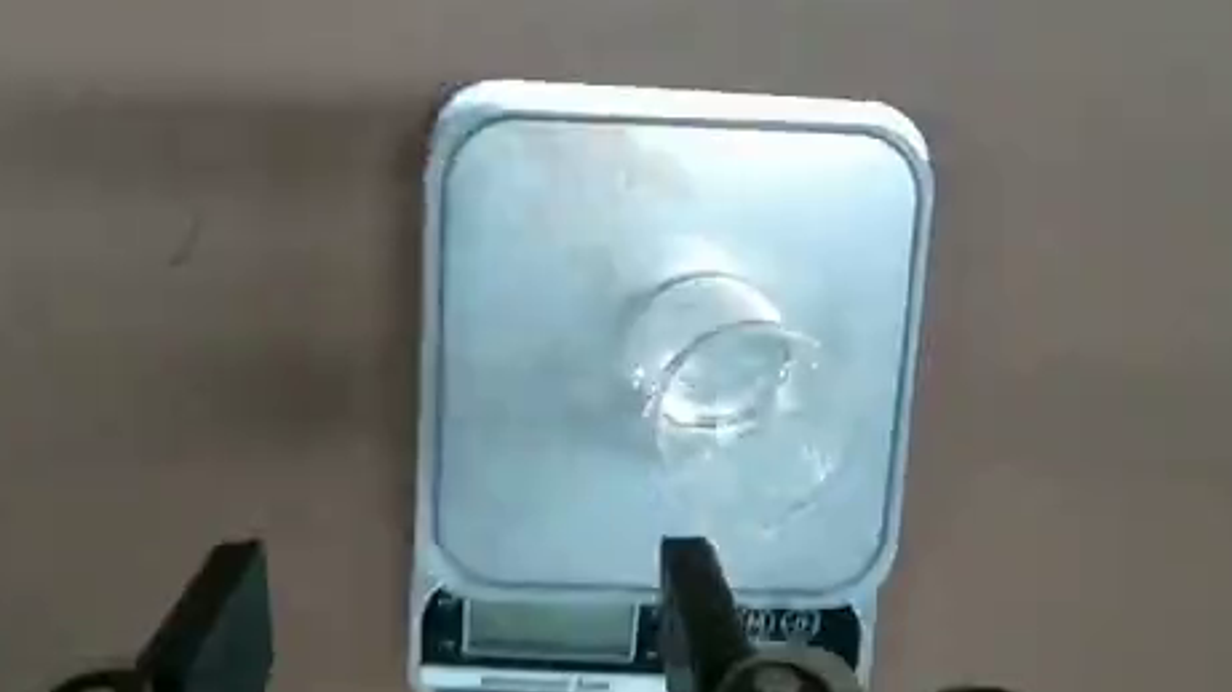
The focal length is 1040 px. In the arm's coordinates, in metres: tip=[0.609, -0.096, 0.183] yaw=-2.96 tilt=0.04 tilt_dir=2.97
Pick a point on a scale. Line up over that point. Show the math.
Scale: pixel (674, 276)
Spot straight below the gripper: (482, 337)
Offset right in the picture ~ 0.055 m
Offset up in the picture ~ 0.016 m
Picture right, in the arm's axes = (cos(yaw), sin(yaw)) = (cos(-2.96), sin(-2.96)) = (-0.984, -0.181)
Picture up, in the arm's axes = (-sin(yaw), cos(yaw)) = (0.181, -0.984)
Move = offset right * picture right + offset up * picture up = 0.055 * (-0.984, -0.181) + 0.016 * (0.181, -0.984) = (-0.051, -0.026) m
New position = tip + move = (0.609, -0.096) + (-0.051, -0.026) = (0.558, -0.122) m
Distance to move = sqrt((-0.051)**2 + (-0.026)**2) = 0.057 m
Lined up before the move (within 0.02 m)? 0.057 >= 0.02, so no
